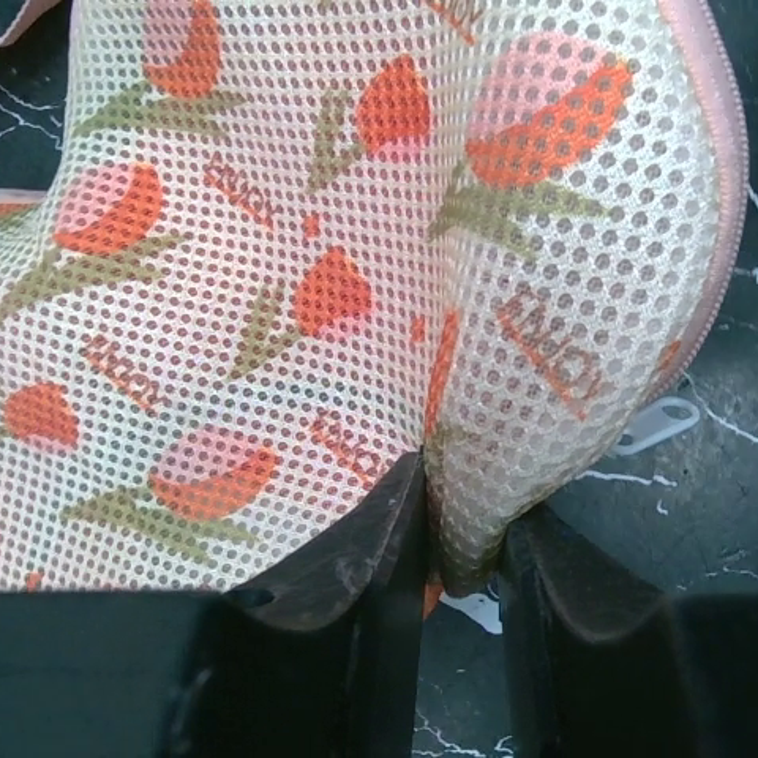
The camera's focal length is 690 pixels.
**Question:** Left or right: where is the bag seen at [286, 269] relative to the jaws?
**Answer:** left

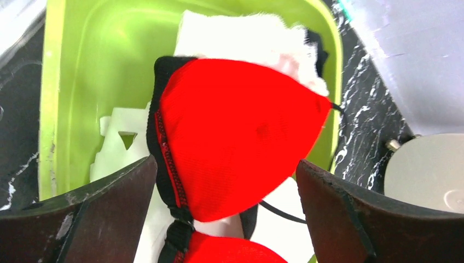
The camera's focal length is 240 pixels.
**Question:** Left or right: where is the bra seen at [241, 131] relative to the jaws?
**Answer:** right

